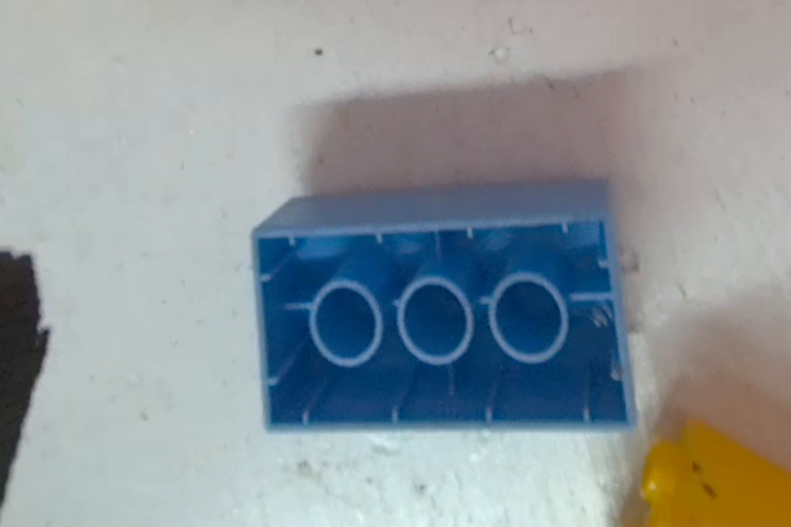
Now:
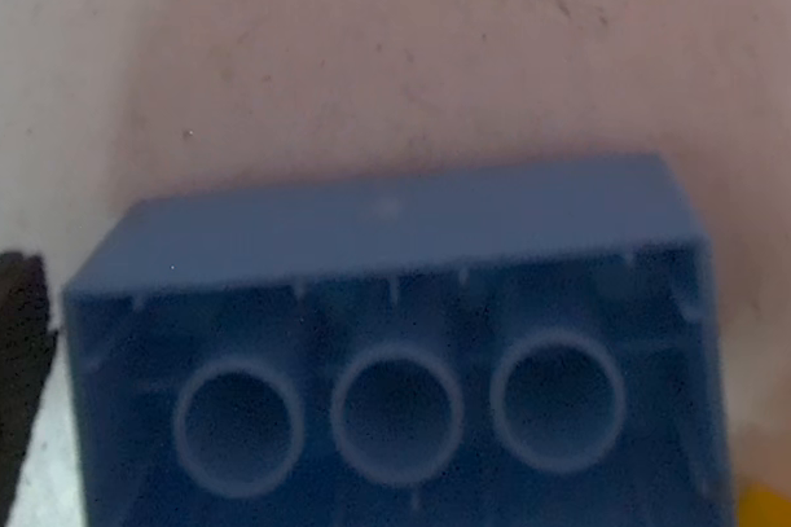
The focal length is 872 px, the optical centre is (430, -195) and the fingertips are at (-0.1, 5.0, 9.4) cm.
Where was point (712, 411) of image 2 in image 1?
[619, 326]
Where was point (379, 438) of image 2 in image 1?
[427, 336]
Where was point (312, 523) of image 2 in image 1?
[390, 390]
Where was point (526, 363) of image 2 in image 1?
[509, 291]
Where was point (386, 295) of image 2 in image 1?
[433, 248]
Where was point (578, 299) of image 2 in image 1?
[545, 258]
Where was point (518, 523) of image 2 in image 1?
[507, 395]
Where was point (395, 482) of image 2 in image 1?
[435, 362]
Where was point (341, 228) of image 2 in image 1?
[408, 208]
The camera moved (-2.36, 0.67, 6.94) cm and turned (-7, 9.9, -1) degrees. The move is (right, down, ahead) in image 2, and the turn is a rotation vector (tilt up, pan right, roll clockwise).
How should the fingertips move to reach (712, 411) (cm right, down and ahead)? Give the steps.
Match in image 1: (619, 326)
Lens distortion: small
With the camera's turn undone = (619, 326) rotated by (7, -9.9, 1) degrees = (451, 183)
Shift in x = 451 - 712 = -261 px
Pixels from centre = 451 - 430 = 21 px
Depth = (focal length * move right - pixels from centre * move ahead) / shift = (872 * (-2.36) - 21 * 6.94) / (-261) = (-2057.92 - 145.74) / (-261) = -2203.66 / (-261) = 8.4 cm
Right of the camera ≈ 2.8 cm
Down from the camera ≈ 5.5 cm
Offset = (right, down, depth) - fingertips = (2.8, 5.5, 8.4) - (-0.1, 5.0, 9.4) = (2.9, 0.5, -1.0) cm
If I closed now, would that point be between the fingertips? maybe
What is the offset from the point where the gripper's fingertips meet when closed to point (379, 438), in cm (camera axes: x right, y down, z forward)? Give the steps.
Match in image 1: (427, 336)
Lens distortion: small
With the camera's turn undone = (427, 336) rotated by (7, -9.9, 1) degrees = (272, 205)
Shift in y = 205 - 438 = -233 px
Pixels from centre = 205 - (-195) = 400 px
Depth = (focal length * move down - pixels from centre * move ahead) / shift = (872 * 0.67 - 400 * 6.94) / (-233) = (584.24 - 2776) / (-233) = -2191.76 / (-233) = 9.4 cm
Right of the camera ≈ -0.5 cm
Down from the camera ≈ 6.4 cm
Offset = (right, down, depth) - fingertips = (-0.5, 6.4, 9.4) - (-0.1, 5.0, 9.4) = (-0.4, 1.4, 0.0) cm
If I closed now, would that point be between the fingertips? maybe
